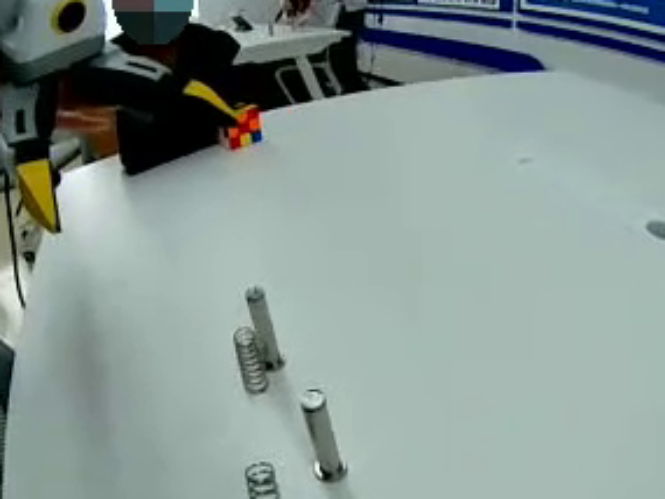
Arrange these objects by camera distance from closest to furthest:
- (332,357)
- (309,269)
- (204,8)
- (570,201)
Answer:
(332,357) → (309,269) → (570,201) → (204,8)

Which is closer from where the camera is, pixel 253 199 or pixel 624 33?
pixel 253 199

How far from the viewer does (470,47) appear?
318.2 cm

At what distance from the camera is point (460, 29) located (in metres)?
3.212

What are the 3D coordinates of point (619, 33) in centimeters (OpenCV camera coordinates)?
(137.4, -114.3, 200.7)

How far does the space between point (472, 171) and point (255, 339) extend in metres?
0.350

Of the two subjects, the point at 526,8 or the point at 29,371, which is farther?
the point at 526,8

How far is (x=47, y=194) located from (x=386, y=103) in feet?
2.211

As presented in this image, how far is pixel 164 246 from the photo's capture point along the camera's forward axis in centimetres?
48.6

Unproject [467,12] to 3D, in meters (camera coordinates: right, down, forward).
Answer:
(0.868, -1.683, 3.077)

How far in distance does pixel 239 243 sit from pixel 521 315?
10.58 inches

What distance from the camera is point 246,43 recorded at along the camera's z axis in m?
2.273

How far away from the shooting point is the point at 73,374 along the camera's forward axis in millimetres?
332

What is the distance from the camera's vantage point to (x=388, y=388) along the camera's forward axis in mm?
286

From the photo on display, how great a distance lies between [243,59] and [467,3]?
1.787 meters

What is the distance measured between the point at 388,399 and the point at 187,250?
0.899ft

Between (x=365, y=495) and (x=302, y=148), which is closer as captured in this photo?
(x=365, y=495)

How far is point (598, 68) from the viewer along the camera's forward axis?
7.308 feet

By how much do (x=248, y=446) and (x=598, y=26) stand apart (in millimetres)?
2665

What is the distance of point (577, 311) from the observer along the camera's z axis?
0.322 metres

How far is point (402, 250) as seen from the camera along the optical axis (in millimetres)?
420

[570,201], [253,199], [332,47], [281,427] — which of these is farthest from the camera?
[332,47]

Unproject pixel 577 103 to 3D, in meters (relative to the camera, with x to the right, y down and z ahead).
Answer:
(0.453, -0.292, 0.829)
